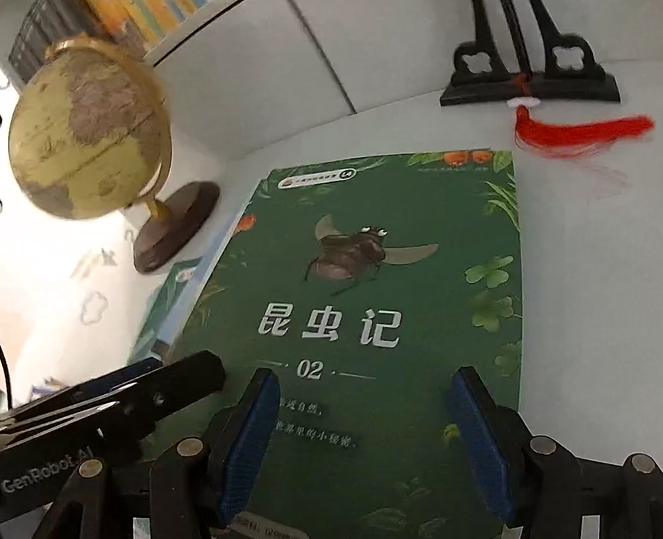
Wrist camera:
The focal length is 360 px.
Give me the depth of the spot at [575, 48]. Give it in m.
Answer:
0.177 meters
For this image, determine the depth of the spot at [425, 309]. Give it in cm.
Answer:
13.6 centimeters
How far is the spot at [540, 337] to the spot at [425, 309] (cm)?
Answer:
4.9 centimeters
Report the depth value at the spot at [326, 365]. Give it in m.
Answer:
0.138 meters
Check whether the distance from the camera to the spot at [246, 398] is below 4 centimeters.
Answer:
Nope
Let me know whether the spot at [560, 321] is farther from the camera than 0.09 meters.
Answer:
Yep
